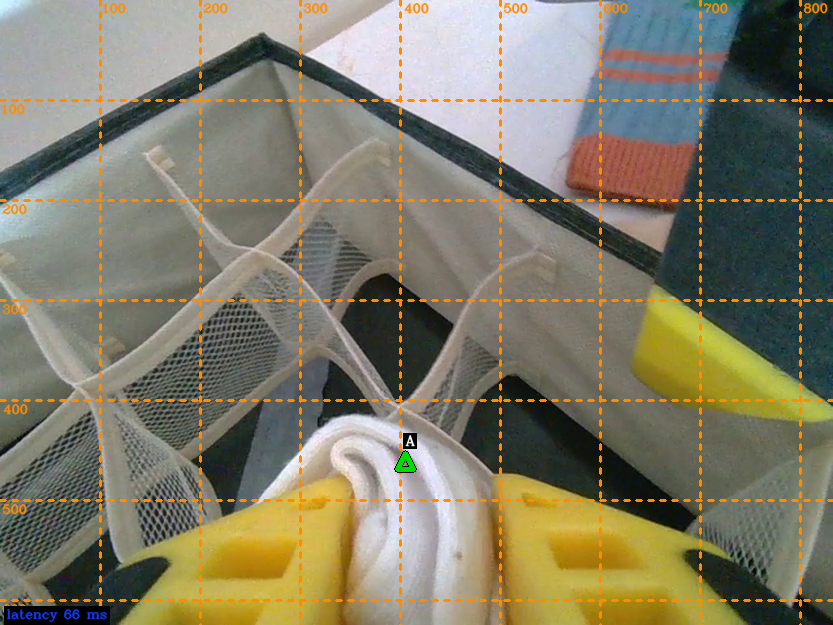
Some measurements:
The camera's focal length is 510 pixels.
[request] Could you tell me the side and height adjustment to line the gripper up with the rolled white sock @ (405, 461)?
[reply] Left: 0.004 m; up: 0.011 m
